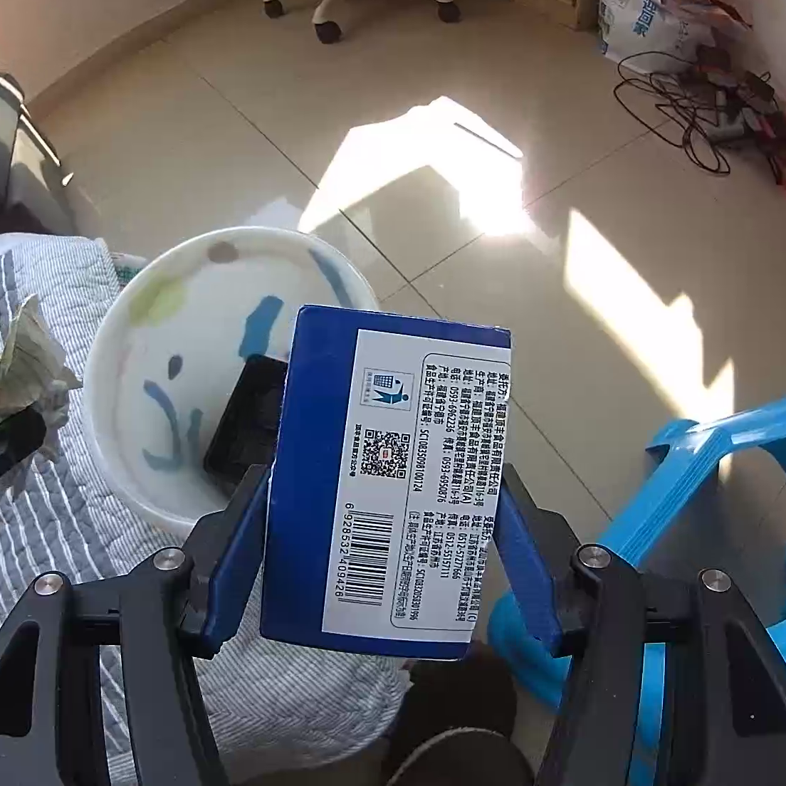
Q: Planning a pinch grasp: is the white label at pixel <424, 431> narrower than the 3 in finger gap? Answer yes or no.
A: Yes
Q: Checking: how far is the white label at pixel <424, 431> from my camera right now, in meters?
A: 0.096 m
